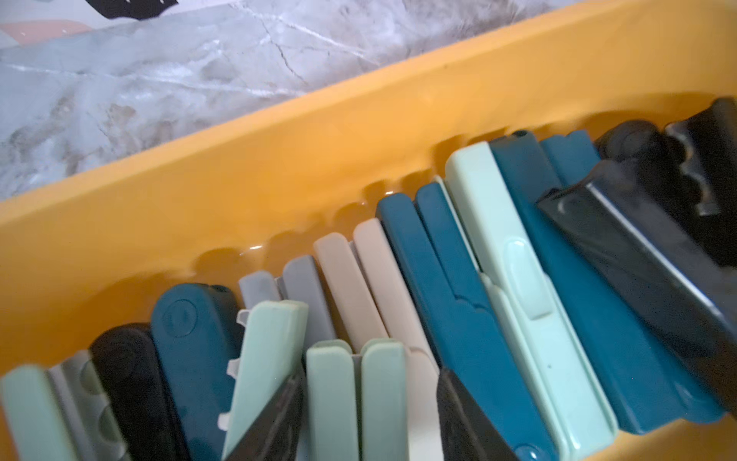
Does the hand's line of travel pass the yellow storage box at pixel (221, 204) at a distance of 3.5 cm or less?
No
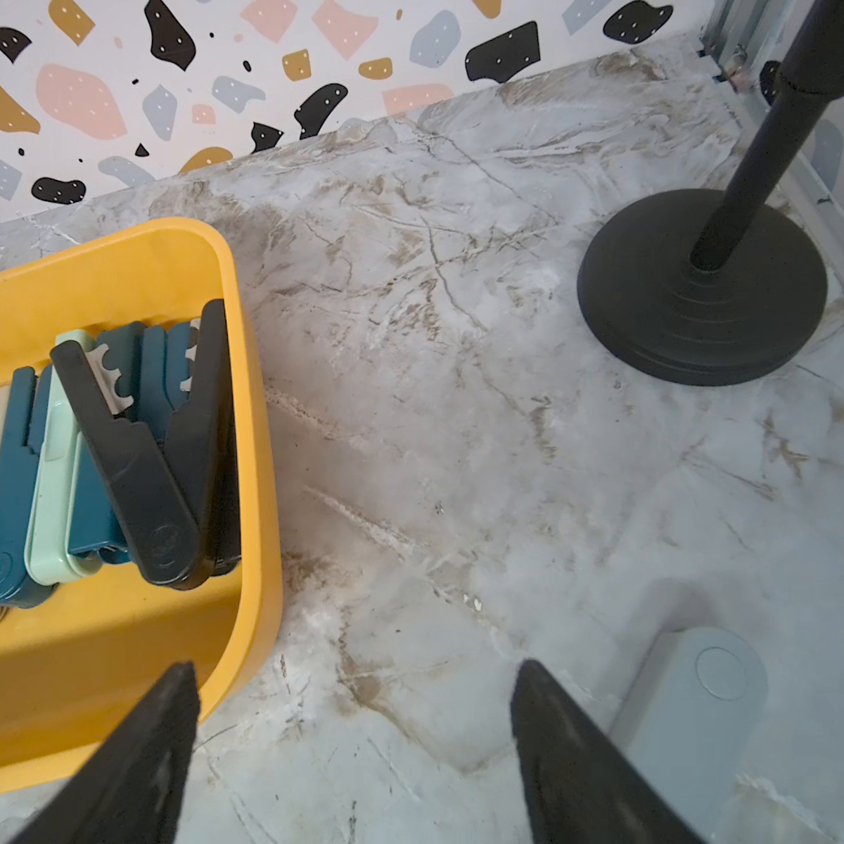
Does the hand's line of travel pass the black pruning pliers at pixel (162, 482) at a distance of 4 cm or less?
No
